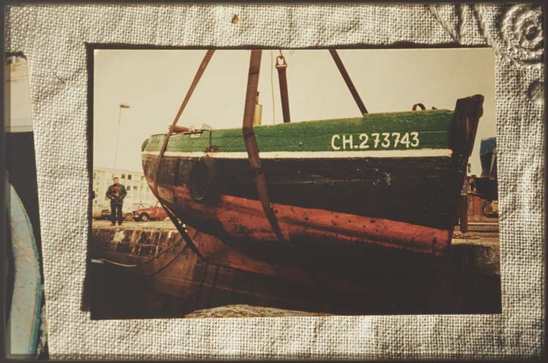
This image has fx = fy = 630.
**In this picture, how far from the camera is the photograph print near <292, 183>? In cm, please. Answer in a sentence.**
I'd estimate 23.1cm.

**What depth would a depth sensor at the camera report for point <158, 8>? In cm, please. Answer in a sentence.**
It's 22.9cm away.

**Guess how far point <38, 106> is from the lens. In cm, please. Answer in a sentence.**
The depth is 22.6cm.

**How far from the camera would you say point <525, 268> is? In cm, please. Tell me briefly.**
Close to 23.2cm.

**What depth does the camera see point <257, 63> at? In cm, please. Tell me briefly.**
23.1cm or so.

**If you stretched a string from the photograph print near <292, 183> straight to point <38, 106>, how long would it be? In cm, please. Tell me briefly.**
Estimated: 9.6cm.

